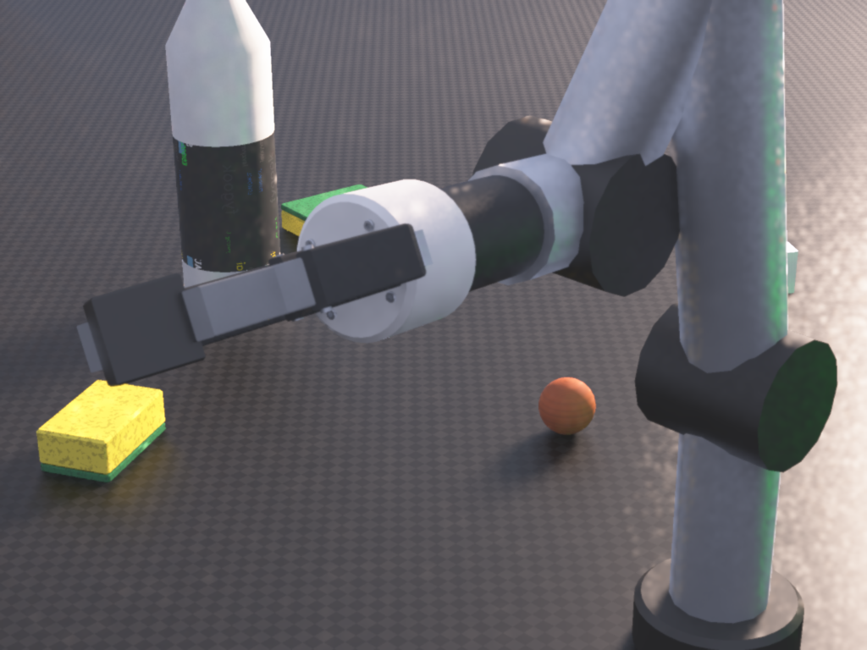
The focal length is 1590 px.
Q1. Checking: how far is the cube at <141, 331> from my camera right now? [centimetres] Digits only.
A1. 56

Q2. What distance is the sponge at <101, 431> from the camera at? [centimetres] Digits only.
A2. 114

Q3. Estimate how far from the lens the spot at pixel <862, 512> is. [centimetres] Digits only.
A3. 109

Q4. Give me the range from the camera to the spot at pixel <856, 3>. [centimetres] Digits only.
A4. 248

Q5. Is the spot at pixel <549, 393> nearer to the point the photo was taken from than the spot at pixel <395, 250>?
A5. no

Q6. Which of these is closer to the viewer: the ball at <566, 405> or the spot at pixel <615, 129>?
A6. spot at pixel <615, 129>

